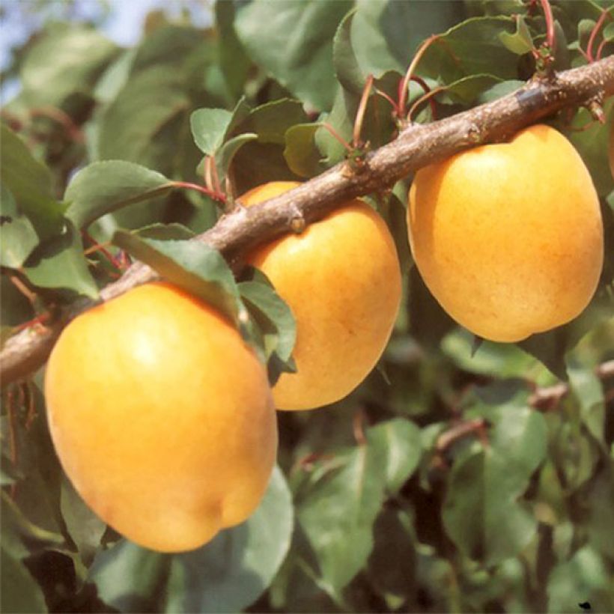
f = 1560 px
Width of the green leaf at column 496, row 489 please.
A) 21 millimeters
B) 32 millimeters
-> B)
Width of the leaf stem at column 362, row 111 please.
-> 2 millimeters.
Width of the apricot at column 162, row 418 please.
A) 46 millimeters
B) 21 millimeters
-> A)
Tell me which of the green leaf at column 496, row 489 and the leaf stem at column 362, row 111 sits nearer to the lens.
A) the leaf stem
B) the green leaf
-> A)
